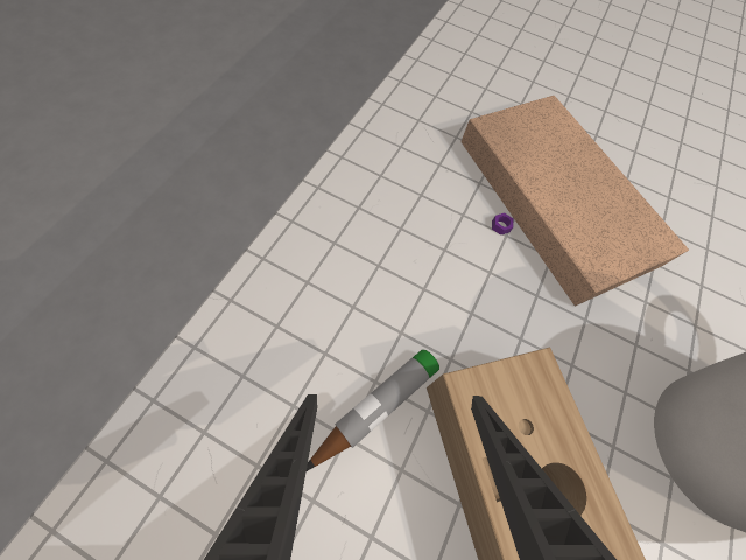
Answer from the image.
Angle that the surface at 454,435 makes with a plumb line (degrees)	0
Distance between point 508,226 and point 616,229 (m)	0.066
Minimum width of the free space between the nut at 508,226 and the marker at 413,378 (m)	0.104
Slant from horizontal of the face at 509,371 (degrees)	0
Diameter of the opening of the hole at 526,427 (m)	0.007
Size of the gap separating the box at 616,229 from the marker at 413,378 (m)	0.103
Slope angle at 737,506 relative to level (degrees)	85
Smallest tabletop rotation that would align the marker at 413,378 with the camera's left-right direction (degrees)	40
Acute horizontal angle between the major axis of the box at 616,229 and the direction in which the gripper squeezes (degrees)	65
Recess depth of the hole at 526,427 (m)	0.003
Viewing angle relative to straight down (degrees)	25
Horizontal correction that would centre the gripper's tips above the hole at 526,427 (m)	0.065
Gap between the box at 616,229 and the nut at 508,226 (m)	0.005
